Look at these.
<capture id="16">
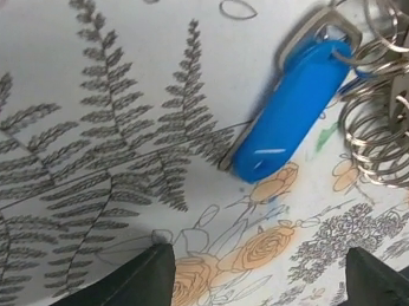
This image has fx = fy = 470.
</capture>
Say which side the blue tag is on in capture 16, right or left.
Right
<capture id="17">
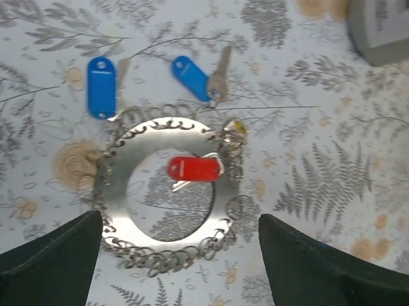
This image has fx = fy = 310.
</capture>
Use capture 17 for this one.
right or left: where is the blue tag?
Left
